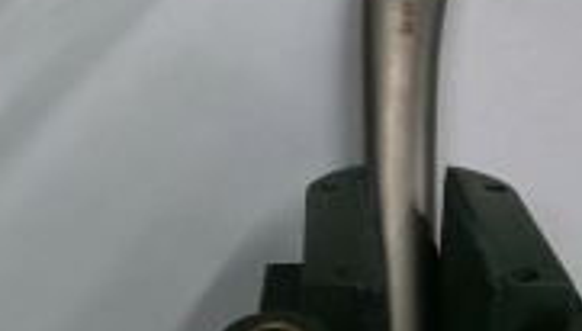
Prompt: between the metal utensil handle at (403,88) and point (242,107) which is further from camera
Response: Point (242,107)

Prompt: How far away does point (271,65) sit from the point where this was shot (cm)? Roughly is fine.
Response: ~14 cm

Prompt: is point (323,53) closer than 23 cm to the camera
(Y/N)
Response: Y

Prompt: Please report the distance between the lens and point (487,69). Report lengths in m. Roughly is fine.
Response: ~0.13 m

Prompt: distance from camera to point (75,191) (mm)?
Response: ~124 mm

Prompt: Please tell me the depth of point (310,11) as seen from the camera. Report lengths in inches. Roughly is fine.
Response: ~6 in

